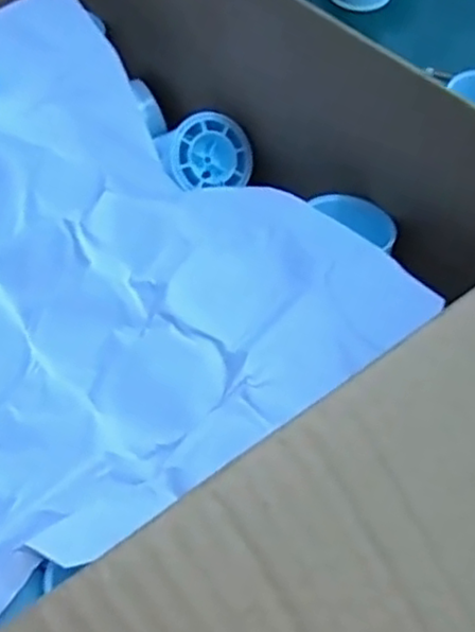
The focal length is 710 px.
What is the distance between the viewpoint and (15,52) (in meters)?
0.459

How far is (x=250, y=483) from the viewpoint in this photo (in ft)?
0.648

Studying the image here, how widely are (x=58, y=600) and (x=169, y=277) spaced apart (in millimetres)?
192

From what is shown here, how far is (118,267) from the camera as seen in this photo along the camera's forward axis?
0.355 metres

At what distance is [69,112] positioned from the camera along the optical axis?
436 millimetres

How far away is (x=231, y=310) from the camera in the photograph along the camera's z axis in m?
0.331

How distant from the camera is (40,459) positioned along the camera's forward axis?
0.294 meters

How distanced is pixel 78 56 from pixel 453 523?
38.0 centimetres

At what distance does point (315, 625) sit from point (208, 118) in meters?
0.329

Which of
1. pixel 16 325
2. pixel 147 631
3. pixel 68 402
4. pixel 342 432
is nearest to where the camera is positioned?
pixel 147 631

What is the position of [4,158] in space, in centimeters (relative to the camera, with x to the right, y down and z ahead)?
(-13.1, -8.9, 40.2)

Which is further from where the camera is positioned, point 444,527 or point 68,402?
point 68,402

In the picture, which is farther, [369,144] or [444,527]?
[369,144]

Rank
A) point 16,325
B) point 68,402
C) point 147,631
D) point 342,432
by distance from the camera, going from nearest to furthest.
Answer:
point 147,631 < point 342,432 < point 68,402 < point 16,325

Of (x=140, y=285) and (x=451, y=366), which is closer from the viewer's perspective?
(x=451, y=366)

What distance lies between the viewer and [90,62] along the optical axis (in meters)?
0.462

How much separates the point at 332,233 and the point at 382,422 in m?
0.161

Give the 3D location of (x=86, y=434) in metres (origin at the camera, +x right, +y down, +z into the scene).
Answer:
(-0.064, 0.050, 0.301)

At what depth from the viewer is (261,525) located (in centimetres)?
19.6

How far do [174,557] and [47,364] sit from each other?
0.549 feet

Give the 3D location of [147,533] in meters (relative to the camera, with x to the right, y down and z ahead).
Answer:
(-0.024, 0.058, 0.188)

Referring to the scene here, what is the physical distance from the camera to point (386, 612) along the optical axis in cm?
20.7

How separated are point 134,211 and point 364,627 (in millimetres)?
241
